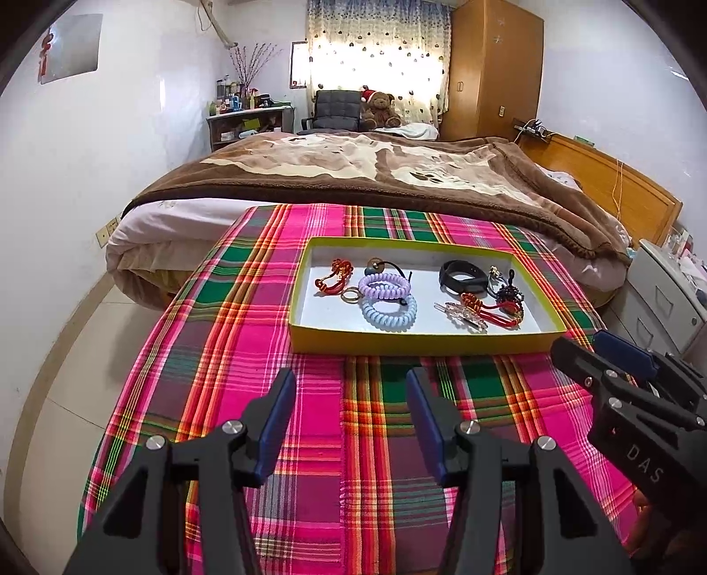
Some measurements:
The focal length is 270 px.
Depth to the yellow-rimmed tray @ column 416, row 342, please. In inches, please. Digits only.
8.5
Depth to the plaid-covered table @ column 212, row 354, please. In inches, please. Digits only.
8.6
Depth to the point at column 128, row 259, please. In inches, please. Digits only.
21.6
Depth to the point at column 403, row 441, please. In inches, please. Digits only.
6.9
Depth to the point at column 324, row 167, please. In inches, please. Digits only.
34.3
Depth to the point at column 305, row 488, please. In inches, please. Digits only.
5.7
